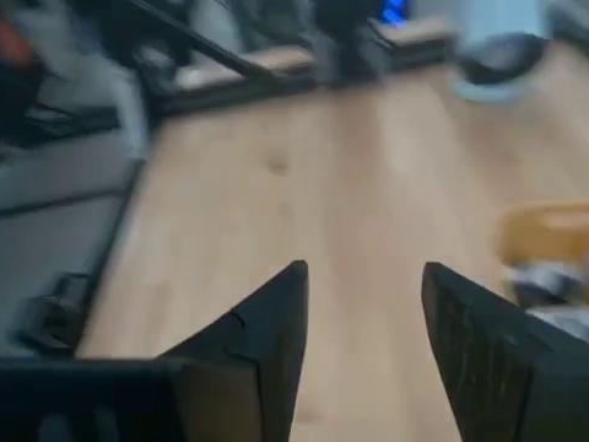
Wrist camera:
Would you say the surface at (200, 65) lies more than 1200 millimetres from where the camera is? No
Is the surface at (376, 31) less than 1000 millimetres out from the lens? Yes
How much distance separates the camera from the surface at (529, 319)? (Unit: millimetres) ~69 millimetres
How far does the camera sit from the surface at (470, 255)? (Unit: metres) ~0.400 metres
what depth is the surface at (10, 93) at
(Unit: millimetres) ~721 millimetres
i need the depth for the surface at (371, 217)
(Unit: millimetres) ~469 millimetres
